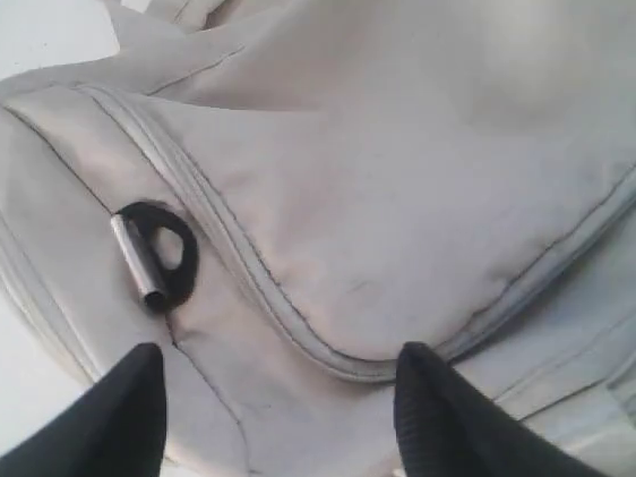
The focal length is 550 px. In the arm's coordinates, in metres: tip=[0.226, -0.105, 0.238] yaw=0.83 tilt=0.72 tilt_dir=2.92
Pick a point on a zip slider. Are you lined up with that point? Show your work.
Zip slider: pixel (164, 288)
Spot straight below the gripper: (363, 382)
Error right in the picture ≈ -0.053 m
Error up in the picture ≈ 0.029 m
Picture right, in the arm's axes = (cos(yaw), sin(yaw)) = (cos(0.83), sin(0.83)) = (0.675, 0.738)
Picture up, in the arm's axes = (-sin(yaw), cos(yaw)) = (-0.738, 0.675)
Move = error right × picture right + error up × picture up = -0.053 × (0.675, 0.738) + 0.029 × (-0.738, 0.675) = (-0.057, -0.020) m
New position = tip + move = (0.226, -0.105) + (-0.057, -0.020) = (0.169, -0.125) m
Distance to move = √((-0.057)² + (-0.020)²) = 0.060 m
Lined up (within 0.02 m)? 0.060 ≥ 0.02, so no
